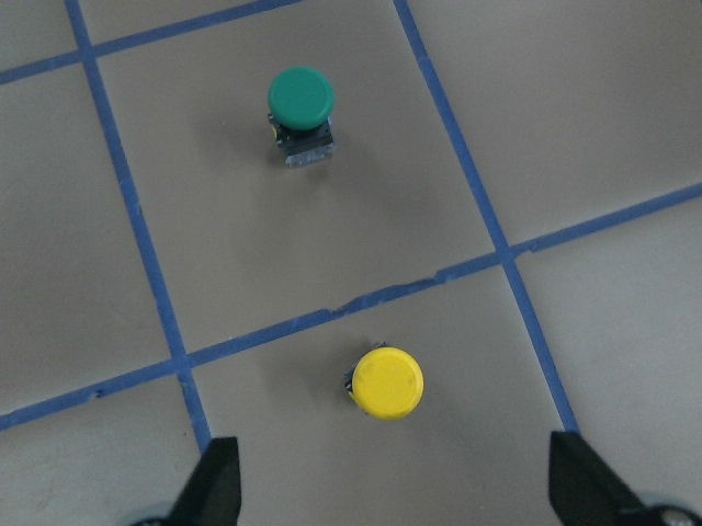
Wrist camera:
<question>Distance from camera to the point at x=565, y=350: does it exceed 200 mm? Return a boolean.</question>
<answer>true</answer>
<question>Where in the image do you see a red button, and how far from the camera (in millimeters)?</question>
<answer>not in this picture</answer>
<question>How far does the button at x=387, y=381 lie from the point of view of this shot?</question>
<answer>275 mm</answer>
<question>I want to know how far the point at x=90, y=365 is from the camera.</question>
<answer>342 mm</answer>
